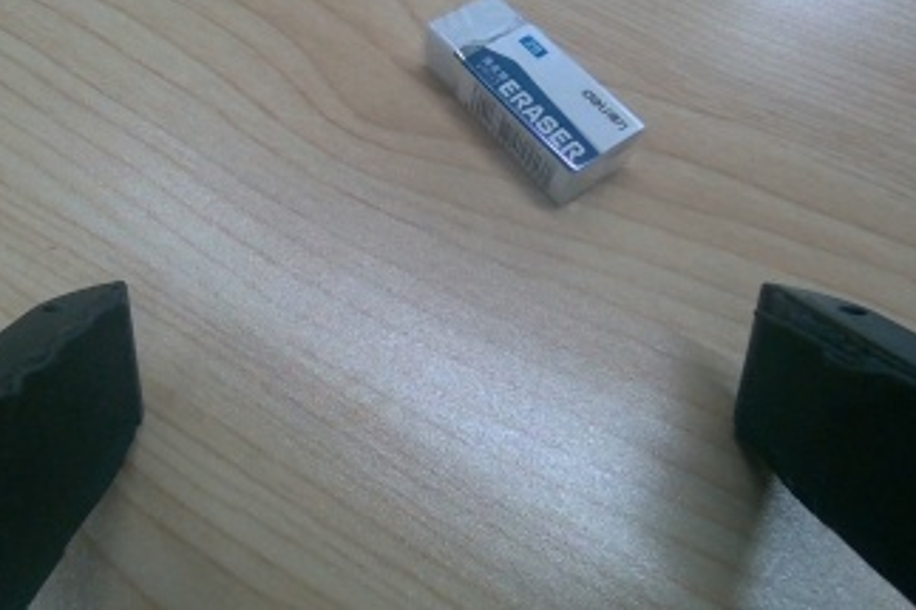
Query: How long do you think the eraser near (540, 103) is? Round it.
Result: 0.04 m
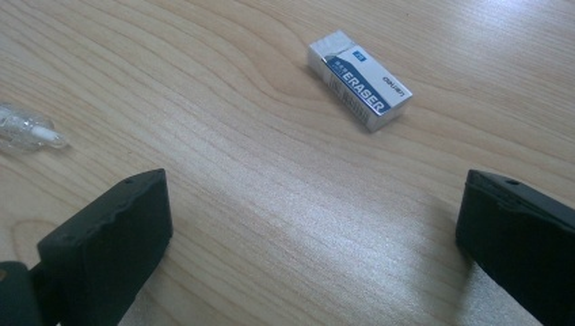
Query: How long do you think the small eraser near (374, 94) is? Round it.
Result: 0.04 m
